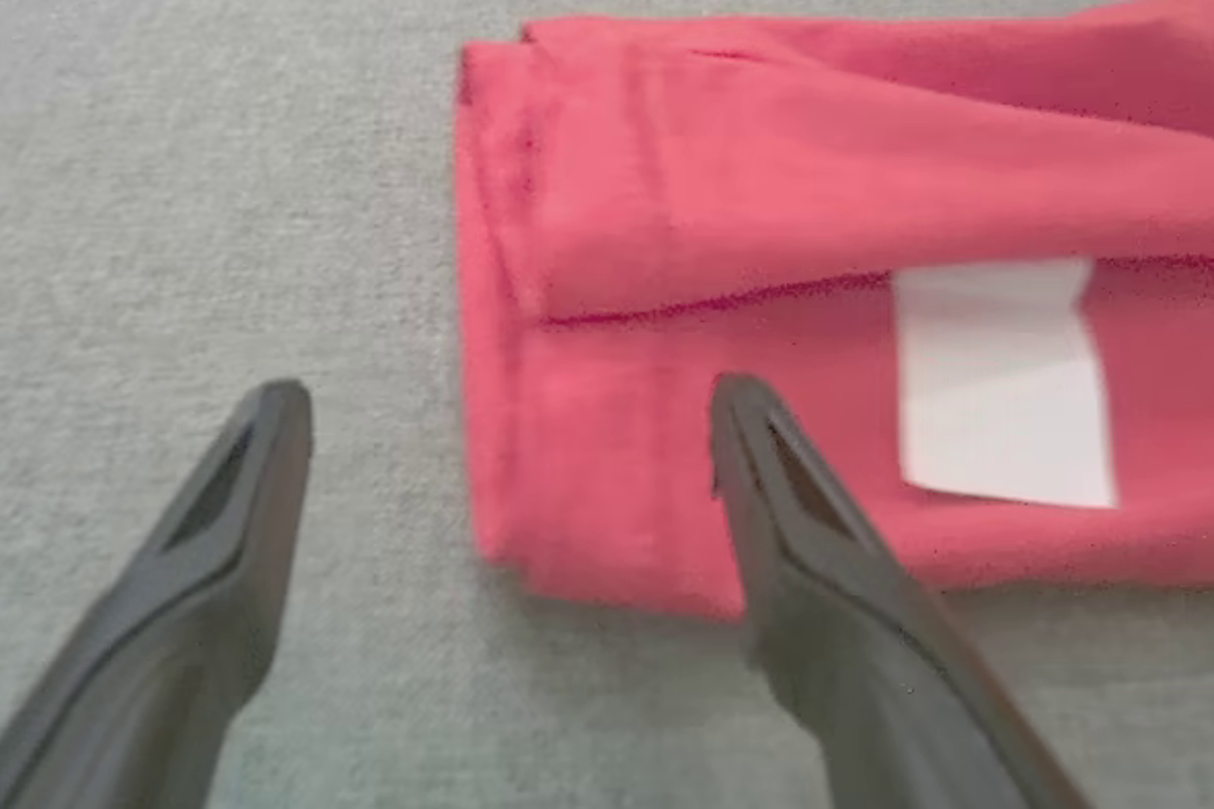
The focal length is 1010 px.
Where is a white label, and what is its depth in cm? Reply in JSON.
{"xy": [997, 378], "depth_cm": 14.7}
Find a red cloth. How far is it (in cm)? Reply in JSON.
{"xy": [1143, 161], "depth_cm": 16.3}
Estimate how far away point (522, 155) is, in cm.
17.2
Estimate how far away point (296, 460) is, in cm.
9.8
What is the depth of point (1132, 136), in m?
0.17
